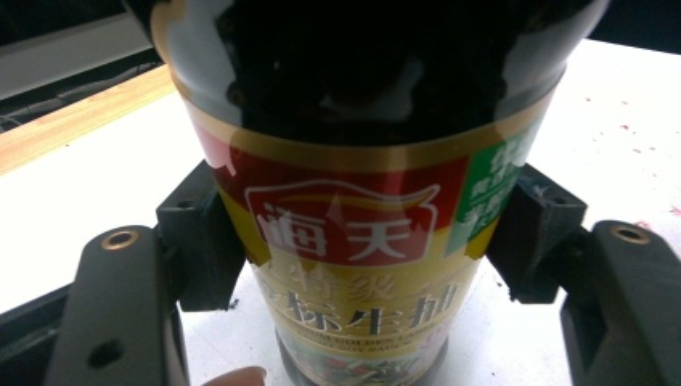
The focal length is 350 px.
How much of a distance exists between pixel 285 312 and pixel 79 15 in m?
1.715

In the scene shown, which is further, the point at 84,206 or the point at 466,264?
the point at 84,206

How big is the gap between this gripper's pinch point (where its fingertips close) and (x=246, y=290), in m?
0.096

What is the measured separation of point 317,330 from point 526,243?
4.8cm

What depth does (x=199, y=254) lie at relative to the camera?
7.1 cm

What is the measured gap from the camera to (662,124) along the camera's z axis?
0.825 ft

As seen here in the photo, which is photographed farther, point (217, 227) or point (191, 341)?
point (191, 341)

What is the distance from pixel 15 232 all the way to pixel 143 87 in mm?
203

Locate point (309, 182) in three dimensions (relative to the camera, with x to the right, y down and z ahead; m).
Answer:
(-0.004, -0.001, 0.044)

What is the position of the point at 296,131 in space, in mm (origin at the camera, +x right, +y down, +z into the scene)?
(-5, -7, 40)

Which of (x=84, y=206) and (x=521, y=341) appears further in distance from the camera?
(x=84, y=206)

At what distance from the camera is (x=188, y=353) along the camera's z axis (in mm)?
150

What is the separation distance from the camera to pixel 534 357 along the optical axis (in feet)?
0.474

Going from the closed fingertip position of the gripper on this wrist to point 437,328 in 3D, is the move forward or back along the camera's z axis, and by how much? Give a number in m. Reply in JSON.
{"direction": "back", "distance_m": 0.032}

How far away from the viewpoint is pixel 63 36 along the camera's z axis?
1.280m

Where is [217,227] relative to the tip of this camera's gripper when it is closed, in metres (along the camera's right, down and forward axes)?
(-0.031, 0.012, -0.033)

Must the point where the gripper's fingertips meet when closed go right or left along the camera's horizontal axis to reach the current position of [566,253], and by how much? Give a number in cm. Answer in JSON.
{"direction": "right", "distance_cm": 4.2}

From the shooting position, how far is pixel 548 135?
0.247m

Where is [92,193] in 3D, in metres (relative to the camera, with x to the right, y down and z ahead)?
(-0.158, 0.000, 0.219)

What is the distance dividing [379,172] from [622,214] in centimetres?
21.8

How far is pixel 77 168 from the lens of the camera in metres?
0.237

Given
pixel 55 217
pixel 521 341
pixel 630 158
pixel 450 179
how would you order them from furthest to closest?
pixel 630 158 > pixel 55 217 > pixel 521 341 > pixel 450 179

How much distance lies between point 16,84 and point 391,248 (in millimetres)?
1694

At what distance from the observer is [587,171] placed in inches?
8.70

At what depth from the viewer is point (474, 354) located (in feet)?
0.479

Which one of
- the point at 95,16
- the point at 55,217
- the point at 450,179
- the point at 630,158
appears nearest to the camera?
the point at 450,179
